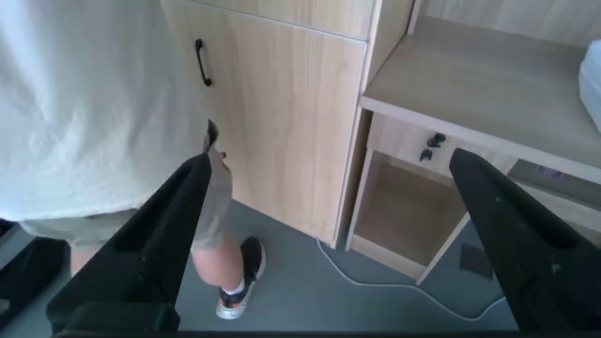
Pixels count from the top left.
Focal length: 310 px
closest to cam between the wooden cabinet door near (281, 112) and the grey floor near (310, 281)? Return JSON. Answer: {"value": "wooden cabinet door"}
In terms of distance from the camera, does the spot at (451, 184) exceed the black handle near (200, 62)? Return JSON. Answer: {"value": true}
I'd like the distance from the camera to the spot at (350, 306). (in centimetres) Return JSON. Answer: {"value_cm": 96.7}
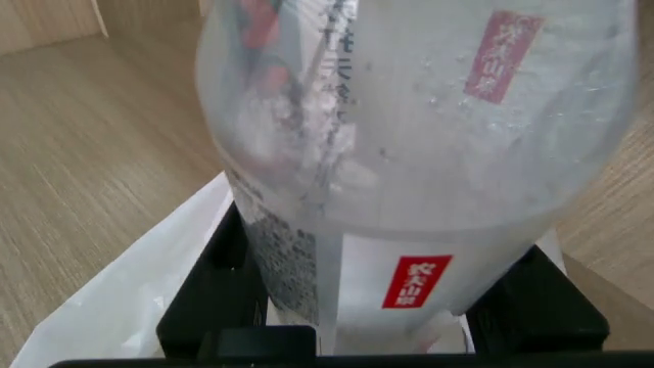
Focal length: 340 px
In terms of distance from the camera, does the spot at (90, 212) exceed the spot at (155, 158)? Return JSON. Answer: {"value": false}
I'd like the distance from the camera to the spot at (0, 161). (in centimetres) Return JSON. Answer: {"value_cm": 26.7}
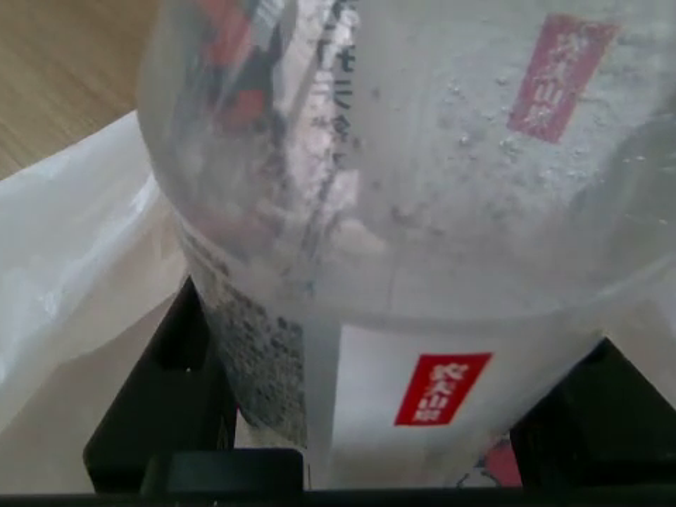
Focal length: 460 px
In terms of distance from the camera, does the spot at (68, 182) exceed the spot at (72, 89)? Return JSON. Answer: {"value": false}
I'd like the distance from the camera to the spot at (65, 130). (in centimetres) Return JSON. Answer: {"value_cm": 21.4}
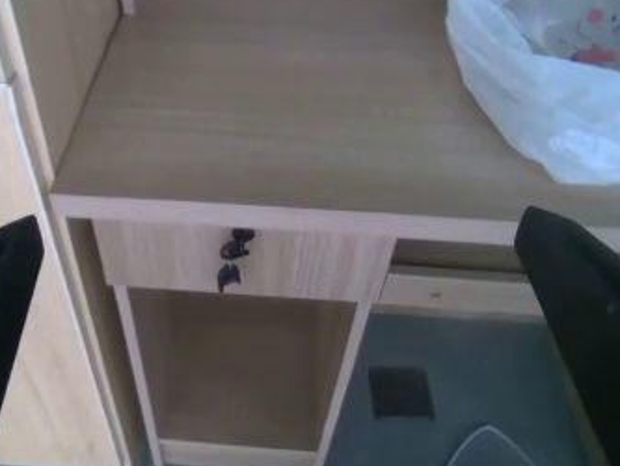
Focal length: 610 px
In terms of distance from the camera, does the spot at (164, 424) exceed the drawer near (181, 261)? Return JSON. Answer: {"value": true}
I'd like the distance from the camera to the wooden worktop near (274, 99). (in centimetres) Return JSON. Answer: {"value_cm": 61.3}
